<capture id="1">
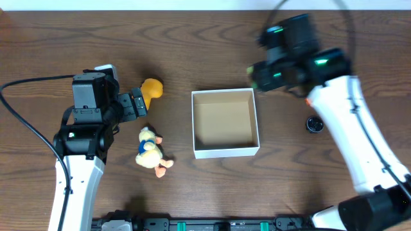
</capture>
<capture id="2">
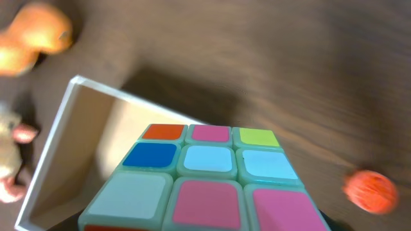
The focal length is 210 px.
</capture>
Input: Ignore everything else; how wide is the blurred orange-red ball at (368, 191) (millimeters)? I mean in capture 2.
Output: 51
